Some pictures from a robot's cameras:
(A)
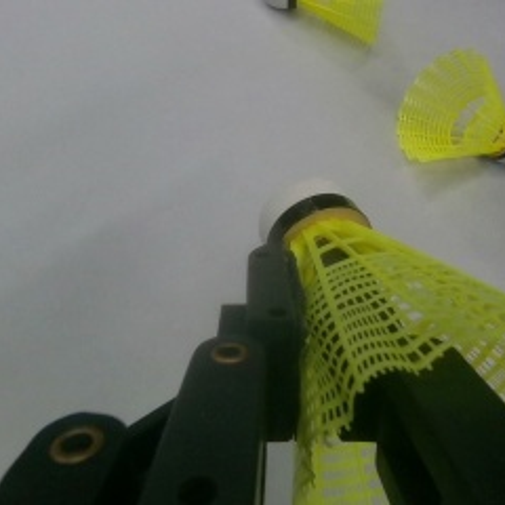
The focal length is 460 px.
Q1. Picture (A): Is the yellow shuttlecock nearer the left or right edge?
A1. right

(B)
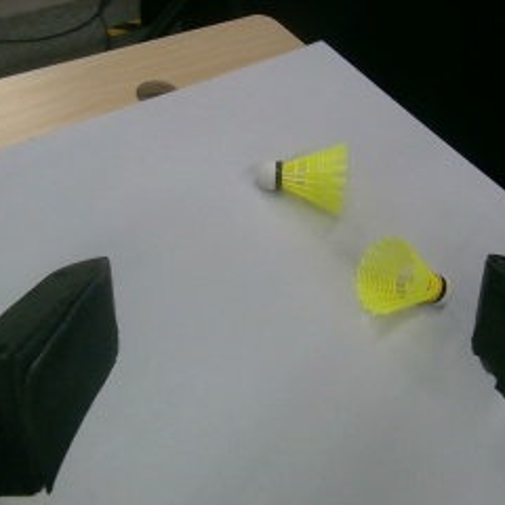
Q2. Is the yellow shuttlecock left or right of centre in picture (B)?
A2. right

